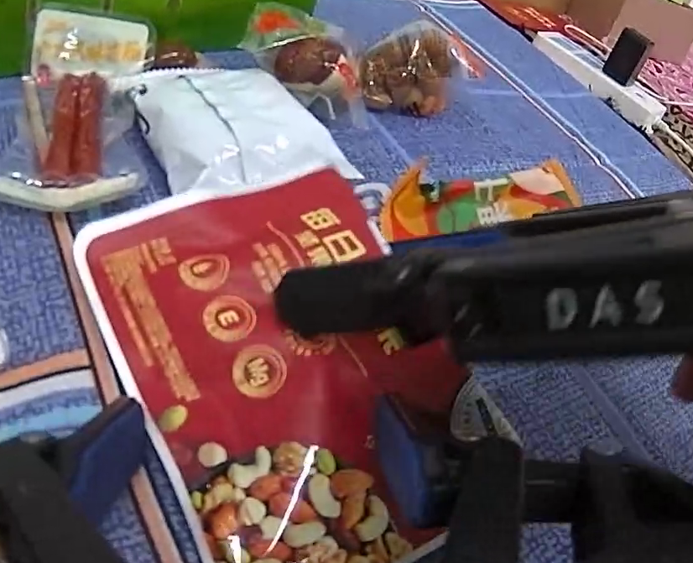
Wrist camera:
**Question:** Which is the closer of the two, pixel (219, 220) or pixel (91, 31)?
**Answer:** pixel (219, 220)

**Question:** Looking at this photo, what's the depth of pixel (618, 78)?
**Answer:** 0.693 meters

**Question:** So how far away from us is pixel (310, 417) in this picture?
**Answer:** 0.160 meters

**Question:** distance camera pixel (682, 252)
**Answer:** 0.090 meters

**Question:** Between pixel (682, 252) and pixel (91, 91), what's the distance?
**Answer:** 0.225 meters

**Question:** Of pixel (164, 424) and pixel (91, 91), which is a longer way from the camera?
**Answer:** pixel (91, 91)

